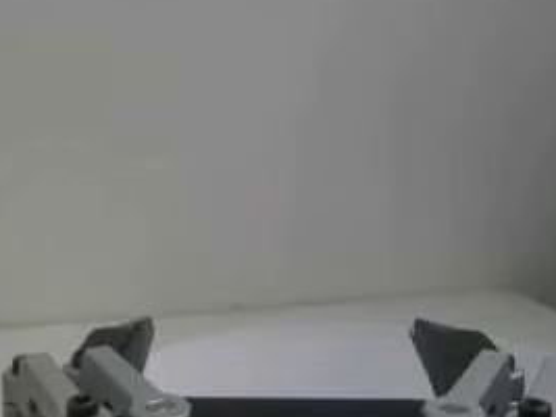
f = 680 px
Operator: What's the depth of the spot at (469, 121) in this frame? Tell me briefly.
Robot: Its depth is about 71.1 cm.
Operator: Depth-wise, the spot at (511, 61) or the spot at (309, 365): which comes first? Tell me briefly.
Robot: The nearer one is the spot at (309, 365).
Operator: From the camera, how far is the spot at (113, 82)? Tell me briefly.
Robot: Around 65.7 cm.
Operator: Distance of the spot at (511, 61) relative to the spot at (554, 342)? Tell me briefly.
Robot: About 30.2 cm apart.
